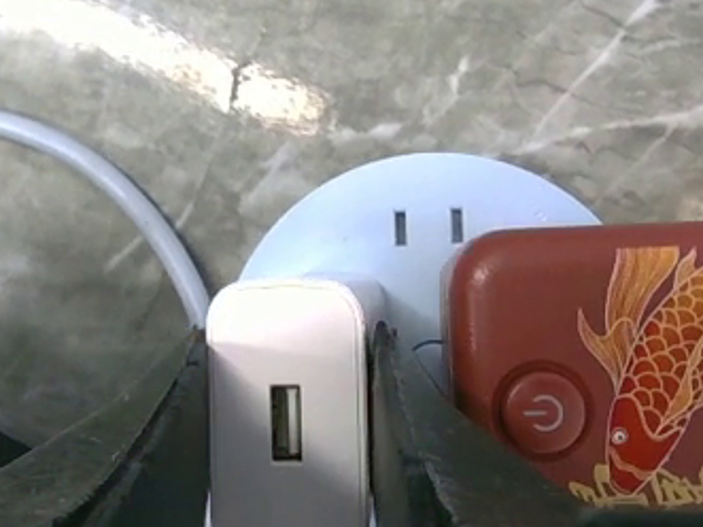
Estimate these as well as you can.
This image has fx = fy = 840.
**Say the depth of the point at (230, 355).**
Close to 0.138 metres.

**Camera distance of the point at (523, 389)?**
Close to 0.145 metres.

**how far away is the round pale-blue power strip seen at (421, 202) from the camera in this shot**
Somewhere near 0.186 metres.

**how far away is the white USB plug seen at (287, 447) from the camera in this shot**
Looks like 0.140 metres.

